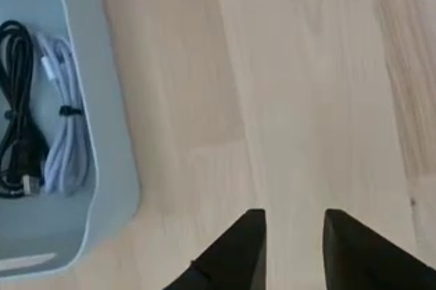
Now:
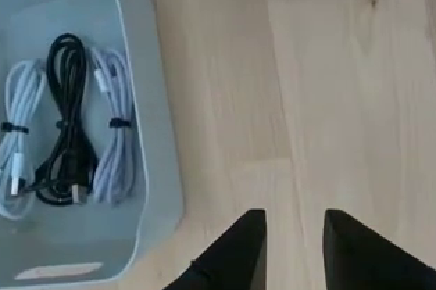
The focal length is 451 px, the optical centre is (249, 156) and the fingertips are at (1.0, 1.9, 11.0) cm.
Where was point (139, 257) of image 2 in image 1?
[91, 245]
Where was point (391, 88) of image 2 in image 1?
[340, 68]
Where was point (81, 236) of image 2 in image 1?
[34, 228]
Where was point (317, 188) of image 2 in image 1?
[271, 169]
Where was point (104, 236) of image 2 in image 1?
[58, 226]
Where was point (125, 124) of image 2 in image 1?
[76, 112]
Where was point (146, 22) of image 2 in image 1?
[92, 7]
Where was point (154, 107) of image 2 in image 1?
[104, 93]
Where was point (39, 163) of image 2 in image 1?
out of view
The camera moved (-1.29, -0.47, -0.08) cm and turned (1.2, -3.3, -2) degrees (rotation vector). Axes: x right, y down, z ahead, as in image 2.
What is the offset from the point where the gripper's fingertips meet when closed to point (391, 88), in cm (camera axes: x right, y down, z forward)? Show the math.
In image 1: (340, 68)
Lens distortion: small
With the camera's turn undone = (340, 68) rotated by (-1.2, 3.3, 2) degrees = (370, 80)
Parallax in x = 370 - 391 = -21 px
Pixels from centre = 370 - 249 = 121 px
Depth = (focal length * move right - pixels from centre * move ahead) / parallax = (451 * (-1.29) - 121 * (-0.08)) / (-21) = (-581.79 - (-9.68)) / (-21) = -572.11 / (-21) = 27.2 cm
Right of the camera = (x - centre x) * depth / focal length = (391 - 249) * 27.2 / 451 = 8.6 cm
Down from the camera = (y - centre y) * depth / focal length = (88 - 156) * 27.2 / 451 = -4.1 cm
From the fingertips = (right, down, depth) - fingertips = (8.6, -4.1, 27.2) - (1.0, 1.9, 11.0) = (7.6, -6.0, 16.2) cm
Is that point where the fingertips would close? no
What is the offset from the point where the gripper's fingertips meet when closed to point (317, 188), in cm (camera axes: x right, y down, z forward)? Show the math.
In image 1: (271, 169)
Lens distortion: small
With the camera's turn undone = (271, 169) rotated by (-1.2, 3.3, 2) degrees = (297, 180)
Parallax in x = 297 - 317 = -20 px
Pixels from centre = 297 - 249 = 48 px
Depth = (focal length * move right - pixels from centre * move ahead) / parallax = (451 * (-1.29) - 48 * (-0.08)) / (-20) = (-581.79 - (-3.84)) / (-20) = -577.95 / (-20) = 28.9 cm
Right of the camera = (x - centre x) * depth / focal length = (317 - 249) * 28.9 / 451 = 4.4 cm
Down from the camera = (y - centre y) * depth / focal length = (188 - 156) * 28.9 / 451 = 2.1 cm
From the fingertips = (right, down, depth) - fingertips = (4.4, 2.1, 28.9) - (1.0, 1.9, 11.0) = (3.4, 0.2, 17.9) cm
Is that point where the fingertips would close? no
